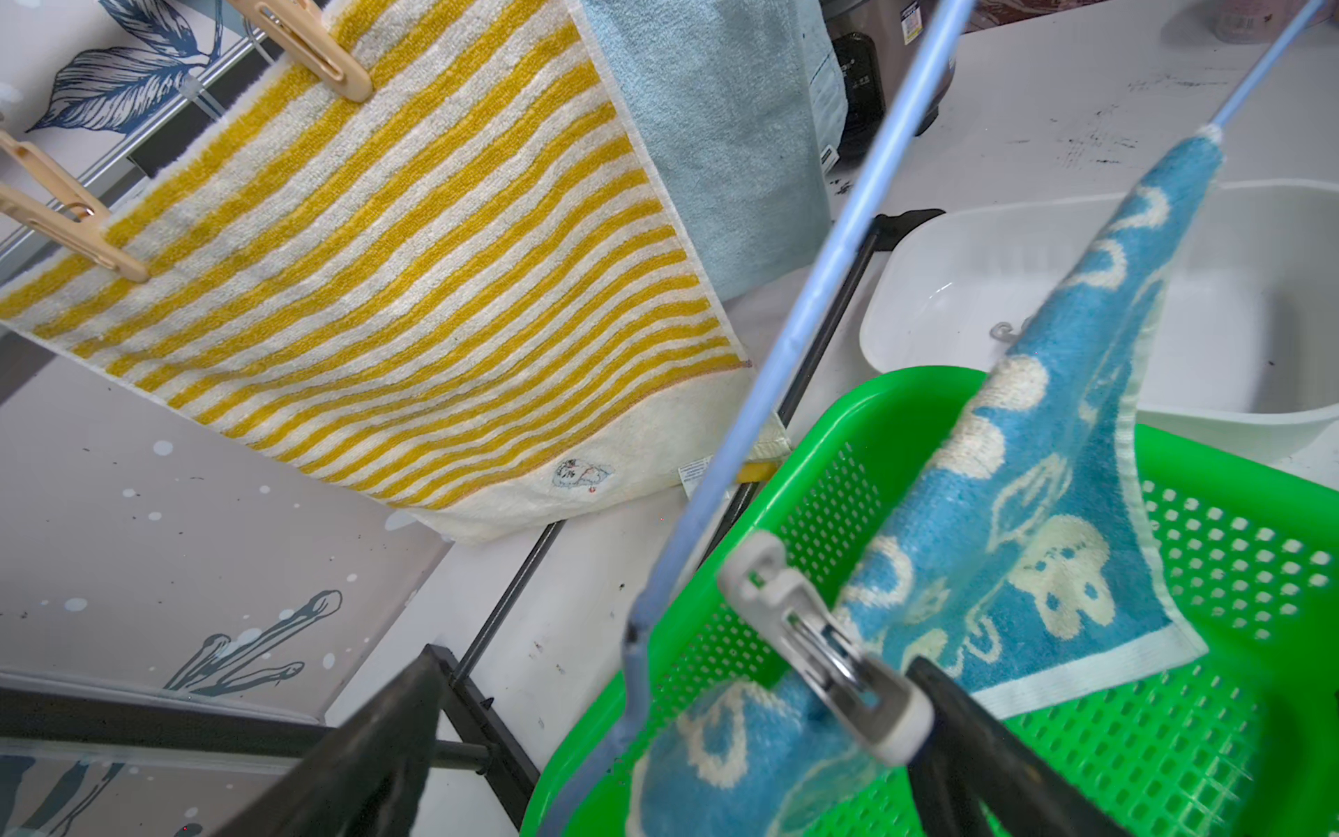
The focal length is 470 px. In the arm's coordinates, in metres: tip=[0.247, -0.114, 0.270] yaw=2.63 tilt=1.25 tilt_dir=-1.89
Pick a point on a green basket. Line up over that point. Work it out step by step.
Green basket: pixel (1201, 748)
Where the gripper would land: (706, 694)
Error right in the picture ~ 0.134 m
Error up in the picture ~ 0.008 m (measured parallel to the ground, though from here the point appears below the landing spot)
Picture right, in the arm's axes = (cos(yaw), sin(yaw)) = (cos(2.63), sin(2.63)) = (-0.872, 0.490)
Picture up, in the arm's axes = (-sin(yaw), cos(yaw)) = (-0.490, -0.872)
Move = error right * picture right + error up * picture up = 0.134 * (-0.872, 0.490) + 0.008 * (-0.490, -0.872) = (-0.121, 0.059) m
New position = tip + move = (0.247, -0.114) + (-0.121, 0.059) = (0.126, -0.055) m
Length of the move = sqrt((-0.121)**2 + 0.059**2) = 0.135 m
Already lined up (within 0.02 m)? 0.135 >= 0.02, so no
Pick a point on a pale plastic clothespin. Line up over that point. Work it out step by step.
Pale plastic clothespin: pixel (876, 702)
Where the gripper would land: (706, 694)
Error right in the picture ~ 0.037 m
Error up in the picture ~ -0.007 m
Picture right, in the arm's axes = (cos(yaw), sin(yaw)) = (cos(2.63), sin(2.63)) = (-0.872, 0.490)
Picture up, in the arm's axes = (-sin(yaw), cos(yaw)) = (-0.490, -0.872)
Move = error right * picture right + error up * picture up = 0.037 * (-0.872, 0.490) + (-0.007) * (-0.490, -0.872) = (-0.029, 0.024) m
New position = tip + move = (0.247, -0.114) + (-0.029, 0.024) = (0.218, -0.090) m
Length of the move = sqrt((-0.029)**2 + 0.024**2) = 0.038 m
Already lined up (within 0.02 m)? 0.038 >= 0.02, so no
